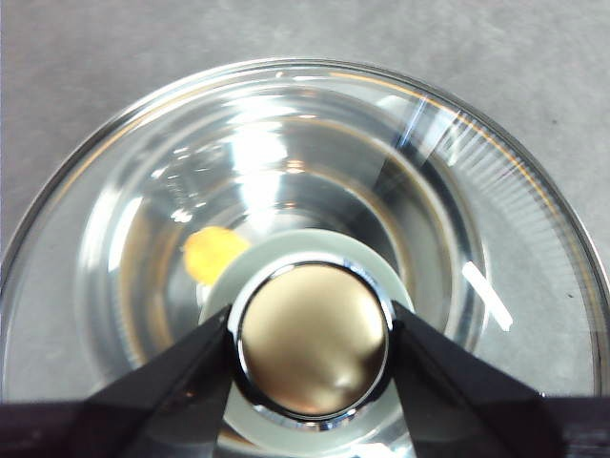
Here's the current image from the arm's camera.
please estimate depth for the spot at x=129, y=88
(in centimeters) Number only.
42.3
Give me the depth of the spot at x=53, y=193. (in centimeters) Number only.
16.2
Report the depth value at the spot at x=566, y=375. (in centimeters) Number only.
38.5
From where this photo was taken, how far away is the spot at x=297, y=322 in centimeters? Number only.
10.6
The spot at x=53, y=193 from the spot at x=268, y=414, distance in centimeters? Number only.
11.9
Under 5.2 cm from the camera, the spot at x=268, y=414?
No
